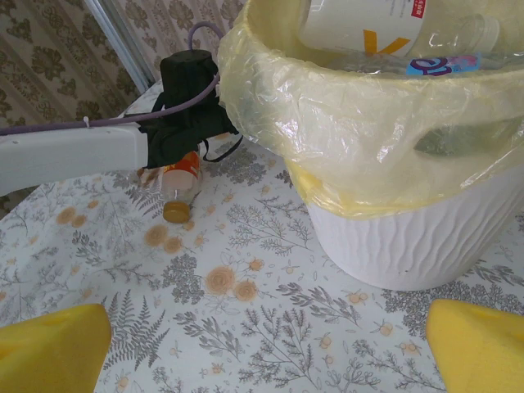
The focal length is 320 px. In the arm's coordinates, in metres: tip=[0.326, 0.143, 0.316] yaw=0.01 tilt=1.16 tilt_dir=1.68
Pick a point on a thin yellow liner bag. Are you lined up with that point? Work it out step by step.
Thin yellow liner bag: pixel (327, 123)
Spot straight below the gripper: below the image
Error right in the image ≈ 0.031 m
Error up in the image ≈ 0.106 m
Image right, in the arm's axes = (cos(yaw), sin(yaw)) = (cos(0.01), sin(0.01)) = (1.000, 0.010)
Image up, in the arm's axes = (-sin(yaw), cos(yaw)) = (-0.010, 1.000)
Move = error right × image right + error up × image up = 0.031 × (1.000, 0.010) + 0.106 × (-0.010, 1.000) = (0.030, 0.106) m
Goal = tip + move = (0.326, 0.143) + (0.030, 0.106) = (0.356, 0.249) m
Distance to move = √(0.030² + 0.106²) = 0.110 m
Lined up (within 0.02 m)? 0.110 ≥ 0.02, so no
